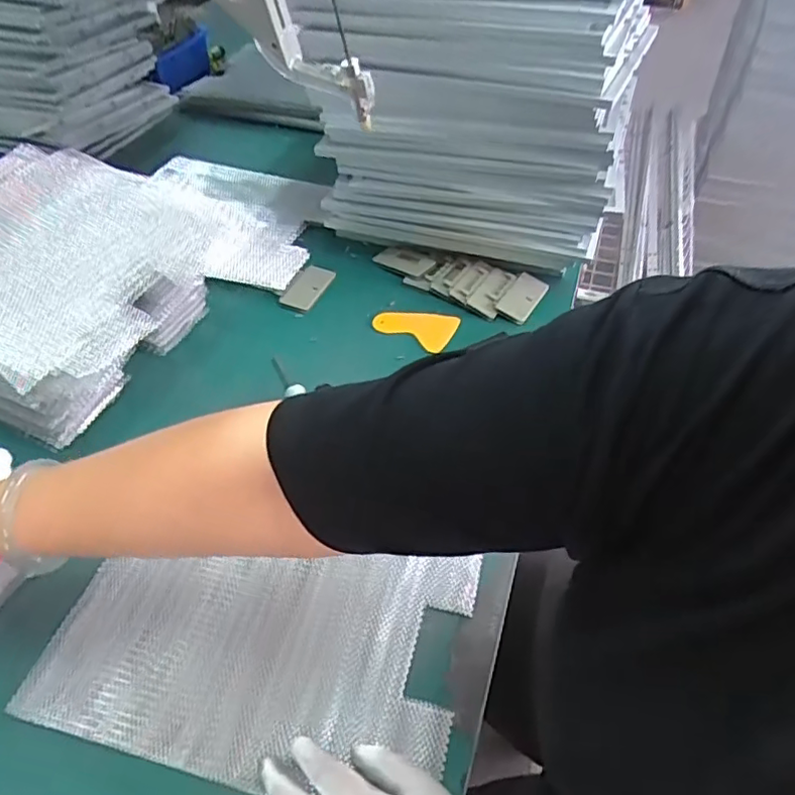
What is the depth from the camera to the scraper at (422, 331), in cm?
76.2
